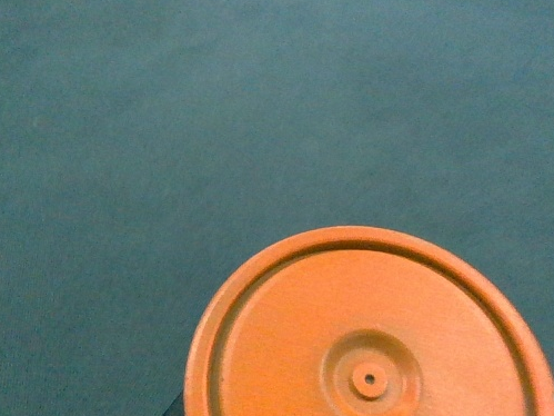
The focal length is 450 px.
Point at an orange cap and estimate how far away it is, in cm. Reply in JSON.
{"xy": [369, 386], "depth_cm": 6.4}
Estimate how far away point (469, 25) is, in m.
0.59
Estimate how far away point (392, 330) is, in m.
0.07
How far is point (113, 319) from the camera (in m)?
0.26
